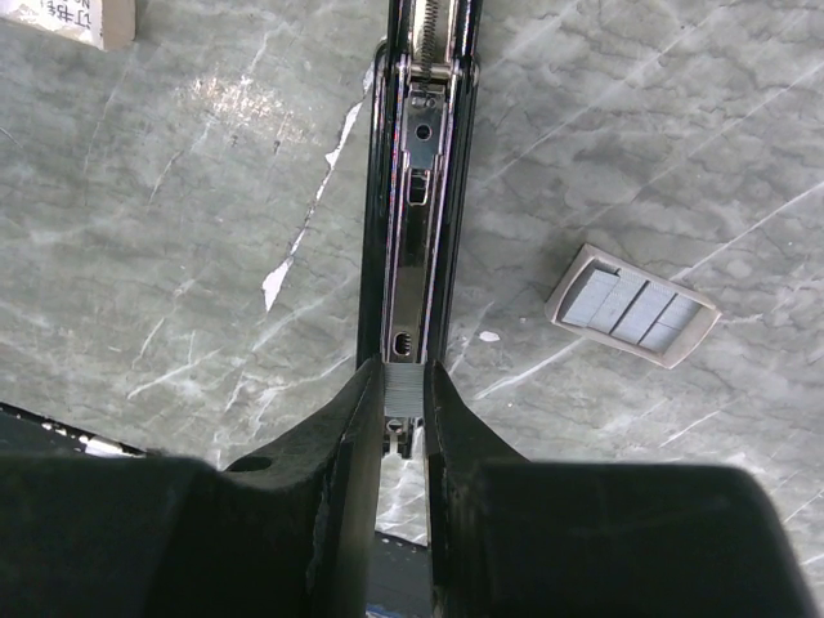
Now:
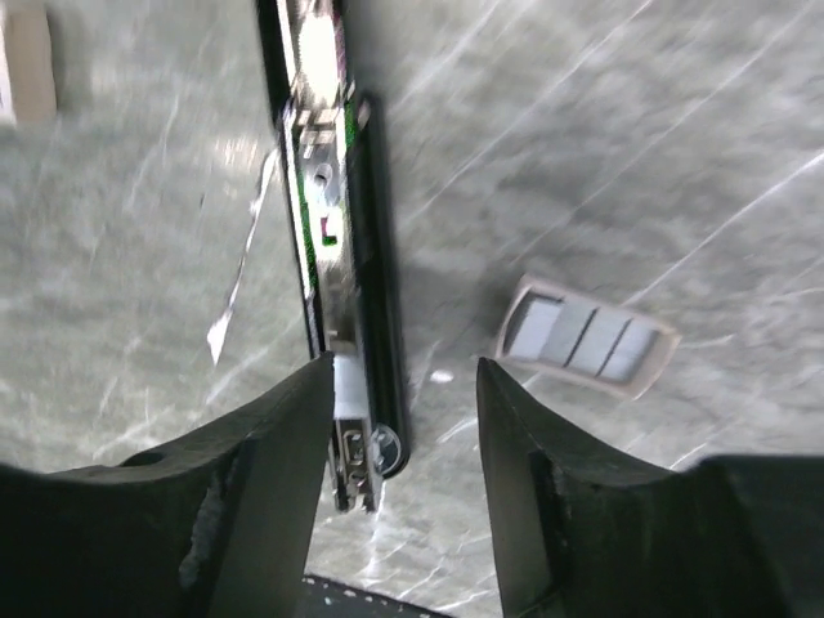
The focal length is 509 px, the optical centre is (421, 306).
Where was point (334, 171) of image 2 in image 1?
[434, 129]
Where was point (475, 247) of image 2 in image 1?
[543, 215]
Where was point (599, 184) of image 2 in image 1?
[669, 164]
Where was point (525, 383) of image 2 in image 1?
[568, 346]
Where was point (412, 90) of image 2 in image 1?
[507, 54]
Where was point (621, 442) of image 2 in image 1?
[643, 407]
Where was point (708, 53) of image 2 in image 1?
[795, 45]
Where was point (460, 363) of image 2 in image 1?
[509, 325]
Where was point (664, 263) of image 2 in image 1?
[714, 243]
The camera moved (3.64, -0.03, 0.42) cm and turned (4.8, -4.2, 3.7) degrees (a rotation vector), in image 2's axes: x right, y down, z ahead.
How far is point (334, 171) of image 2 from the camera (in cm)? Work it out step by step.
Match in image 1: (434, 129)
Lens distortion: small
Without the rotation = (434, 129) rotated by (-4.8, 4.2, -3.7) degrees = (461, 173)
Parallax in x = 461 - 334 = 127 px
Pixels from centre = 461 - 421 = 40 px
Depth = (focal length * move right - pixels from centre * move ahead) / parallax = (509 * 3.64 - 40 * 0.42) / 127 = (1852.76 - 16.8) / 127 = 1835.96 / 127 = 14.5 cm
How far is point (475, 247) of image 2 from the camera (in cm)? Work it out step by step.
Match in image 1: (543, 215)
Lens distortion: small
Without the rotation = (543, 215) rotated by (-4.8, 4.2, -3.7) degrees = (577, 248)
Parallax in x = 577 - 475 = 102 px
Pixels from centre = 577 - 421 = 156 px
Depth = (focal length * move right - pixels from centre * move ahead) / parallax = (509 * 3.64 - 156 * 0.42) / 102 = (1852.76 - 65.52) / 102 = 1787.24 / 102 = 17.5 cm
